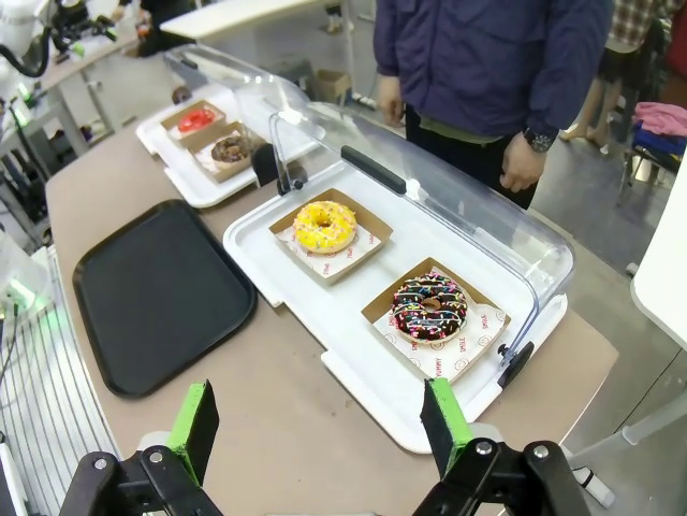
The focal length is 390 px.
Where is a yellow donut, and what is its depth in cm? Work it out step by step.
Location: (325, 225)
Edges: (294, 227), (355, 227)
Size in pixels = 355 - 294 = 61 px
Real size ≈ 8.9 cm
Distance = focal length · real size / size in pixels = 390 · 8.9 / 61 = 56.9 cm
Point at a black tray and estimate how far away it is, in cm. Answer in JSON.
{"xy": [163, 295], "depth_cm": 56.3}
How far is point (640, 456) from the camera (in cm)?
96.1
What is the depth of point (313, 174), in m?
0.635
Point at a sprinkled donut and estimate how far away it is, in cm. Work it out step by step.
Location: (430, 305)
Edges: (392, 307), (466, 307)
Size in pixels = 466 - 392 = 74 px
Real size ≈ 9.1 cm
Distance = focal length · real size / size in pixels = 390 · 9.1 / 74 = 48.0 cm
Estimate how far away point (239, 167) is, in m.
0.700
